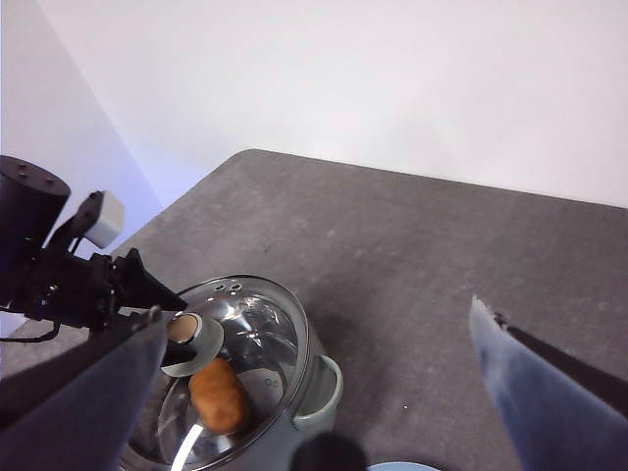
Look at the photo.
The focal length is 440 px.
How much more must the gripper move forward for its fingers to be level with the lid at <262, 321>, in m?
0.36 m more.
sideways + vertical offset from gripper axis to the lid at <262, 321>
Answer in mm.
Move the gripper 72 mm left and 227 mm down.
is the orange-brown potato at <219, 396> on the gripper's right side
No
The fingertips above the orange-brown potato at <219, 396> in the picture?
Yes.
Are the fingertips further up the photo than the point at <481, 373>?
Yes.
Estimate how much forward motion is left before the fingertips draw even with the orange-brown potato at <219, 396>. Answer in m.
0.26 m ahead.
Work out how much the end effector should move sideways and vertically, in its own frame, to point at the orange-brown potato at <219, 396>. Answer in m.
Go 0.11 m left and 0.26 m down.
